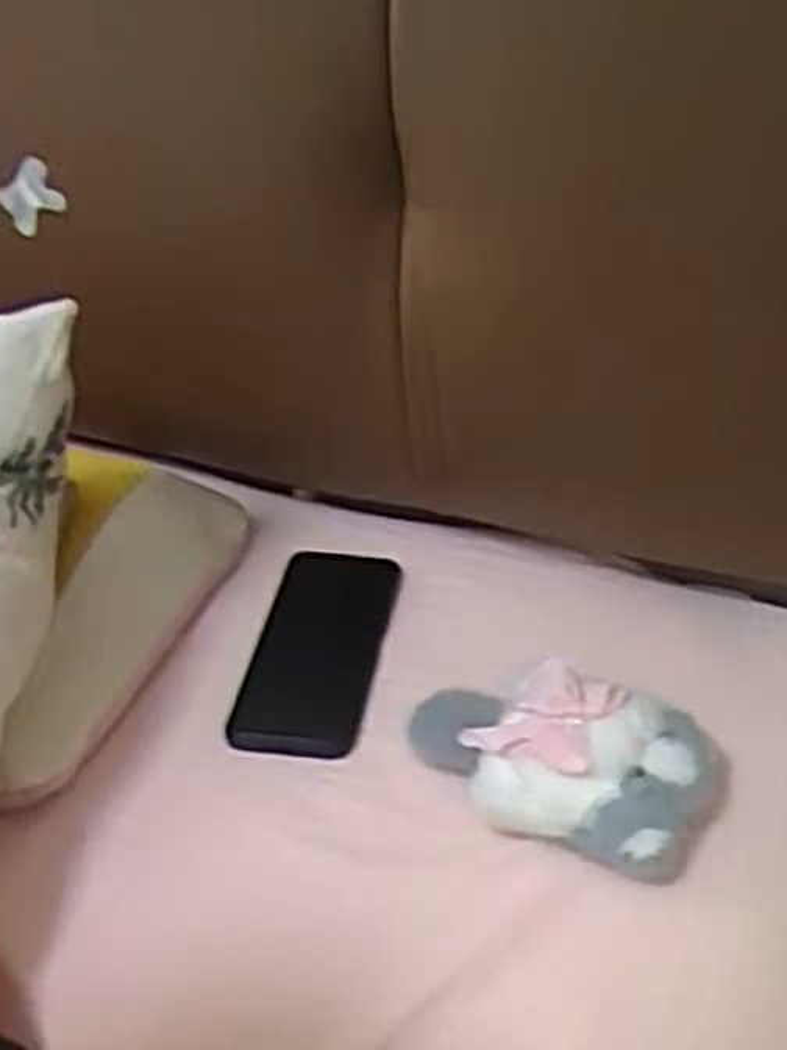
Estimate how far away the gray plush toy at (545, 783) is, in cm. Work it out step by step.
Edges: (417, 706), (714, 814)
True size ~ 18.0 cm
Size in the image = sqrt((714 - 417)**2 + (814 - 706)**2) = 316 px
Focal length ~ 1150 px
Depth = focal length * true size / size in the image = 1150 * 18.0 / 316 = 65.5 cm
